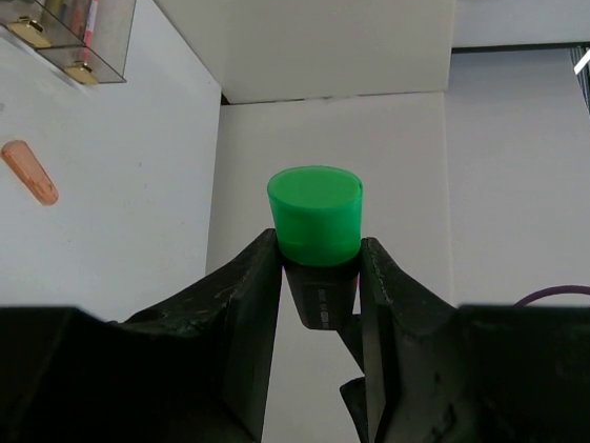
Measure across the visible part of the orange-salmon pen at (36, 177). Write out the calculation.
Actual span ≈ 8.9 cm
Edges: (6, 142), (57, 201)
Span in pixels = √((57 - 6)² + (201 - 142)²) = 78 px
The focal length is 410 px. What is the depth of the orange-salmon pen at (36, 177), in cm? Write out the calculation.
Distance = focal length × actual span / span in pixels = 410 × 8.9 / 78 = 46.8 cm
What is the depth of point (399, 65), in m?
0.901
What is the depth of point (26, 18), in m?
0.419
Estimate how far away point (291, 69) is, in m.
0.932
